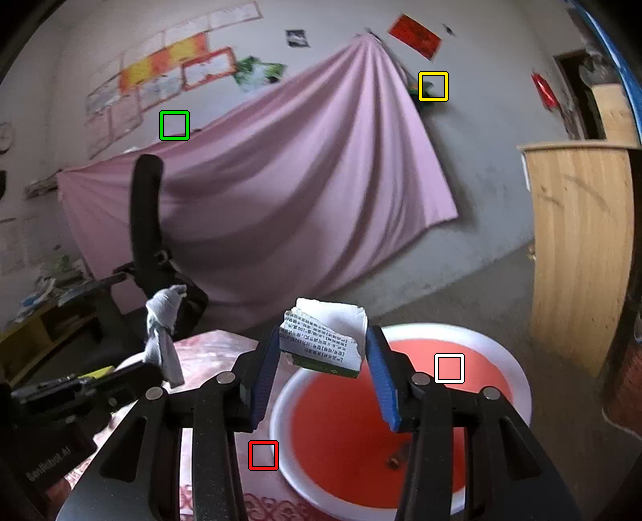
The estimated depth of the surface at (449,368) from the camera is 0.286 meters.
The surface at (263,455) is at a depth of 0.178 meters.
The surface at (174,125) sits 0.887 meters from the camera.
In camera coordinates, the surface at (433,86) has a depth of 1.033 meters.
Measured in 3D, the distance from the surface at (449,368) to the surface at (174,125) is 1.337 meters.
